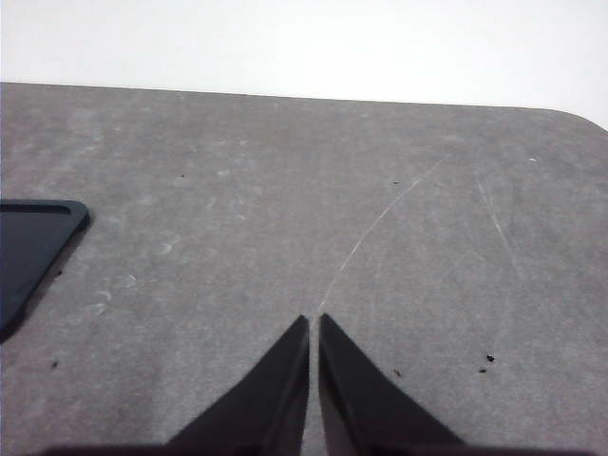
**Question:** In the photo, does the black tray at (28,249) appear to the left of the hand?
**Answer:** yes

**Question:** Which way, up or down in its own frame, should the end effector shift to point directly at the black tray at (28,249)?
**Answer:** down

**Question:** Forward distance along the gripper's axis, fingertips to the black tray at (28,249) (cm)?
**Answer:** 18.9

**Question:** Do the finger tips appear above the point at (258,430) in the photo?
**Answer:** yes

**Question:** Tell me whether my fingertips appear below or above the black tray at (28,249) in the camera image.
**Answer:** below

